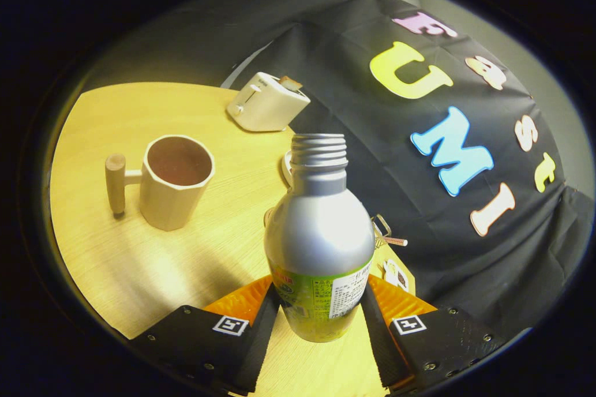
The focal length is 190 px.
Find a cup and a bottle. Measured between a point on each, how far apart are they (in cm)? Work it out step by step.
Cup: pixel (177, 179), depth ≈ 21.3 cm
Bottle: pixel (318, 240), depth ≈ 8.2 cm
Gap in the image plane ≈ 21.2 cm
Depth gap = 21.3 - 8.2 = 13.1 cm
Total distance = √(gap in the image plane² + depth gap²) = √(21.2² + 13.1²) = 24.9 cm
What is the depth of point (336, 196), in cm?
9.1
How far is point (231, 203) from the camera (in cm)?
30.2
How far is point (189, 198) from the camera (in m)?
0.155
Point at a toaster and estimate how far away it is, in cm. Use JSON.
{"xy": [266, 103], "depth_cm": 40.8}
